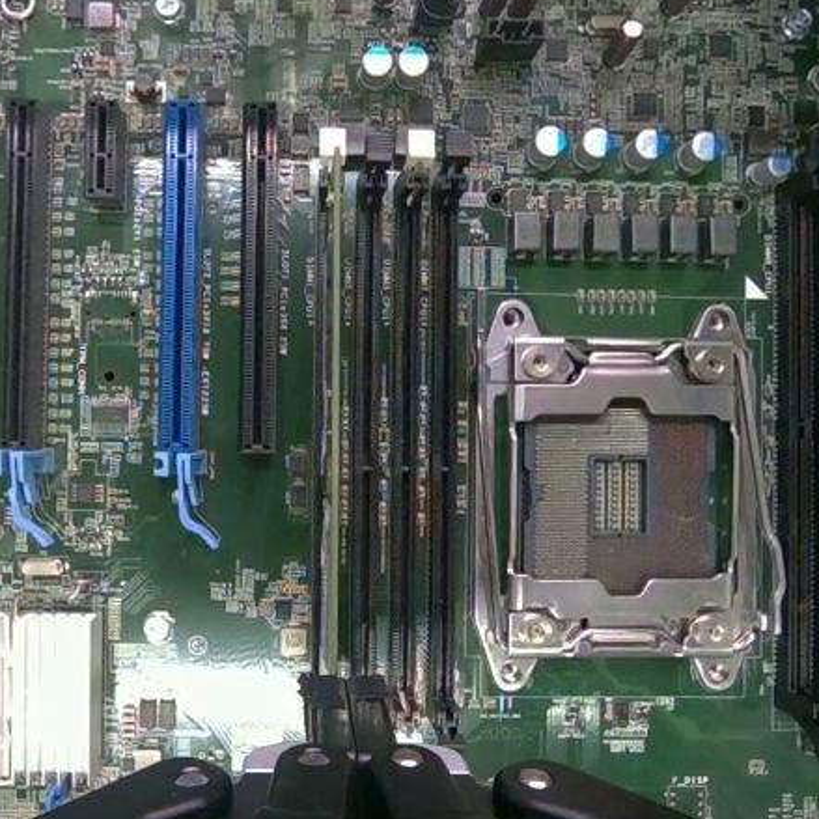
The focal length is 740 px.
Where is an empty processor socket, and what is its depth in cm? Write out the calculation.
Pixel: (624, 495)
Endpoints: (627, 338), (627, 653)
Size in pixels = 653 - 338 = 315 px
True size ~ 8.4 cm
Distance from the camera = focal length * true size / size in pixels = 740 * 8.4 / 315 = 19.7 cm
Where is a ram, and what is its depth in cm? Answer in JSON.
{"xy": [329, 420], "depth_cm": 19.6}
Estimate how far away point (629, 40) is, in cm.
19.1
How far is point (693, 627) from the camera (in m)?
0.193
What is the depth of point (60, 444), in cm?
19.7
